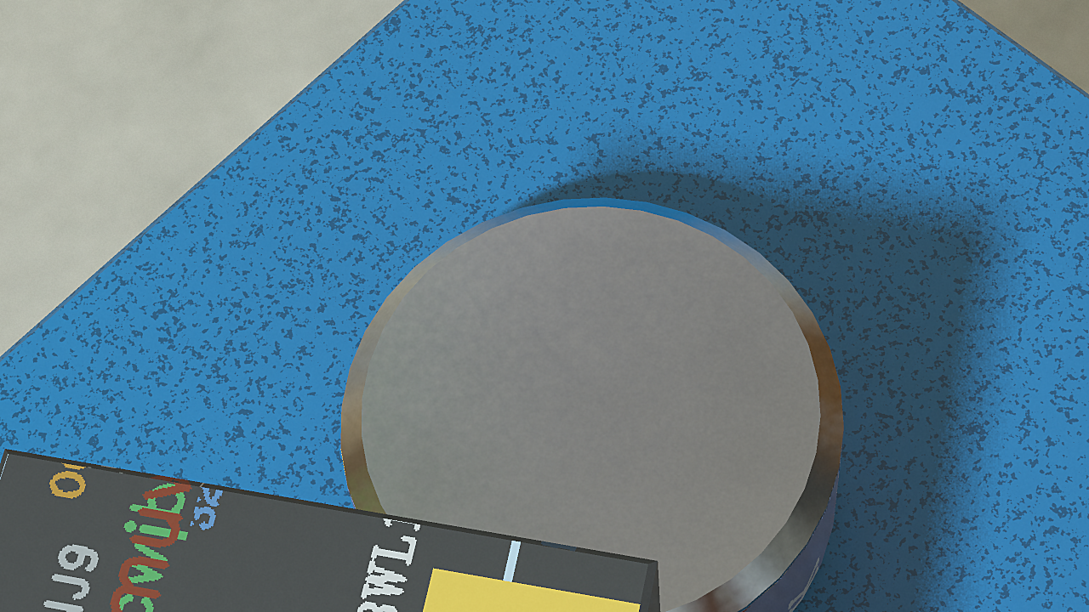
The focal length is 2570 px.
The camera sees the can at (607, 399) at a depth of 43.0 cm.
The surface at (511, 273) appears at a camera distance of 44.2 cm.
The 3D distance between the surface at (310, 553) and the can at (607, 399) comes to 17.7 cm.
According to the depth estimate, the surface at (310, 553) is 25.7 cm from the camera.
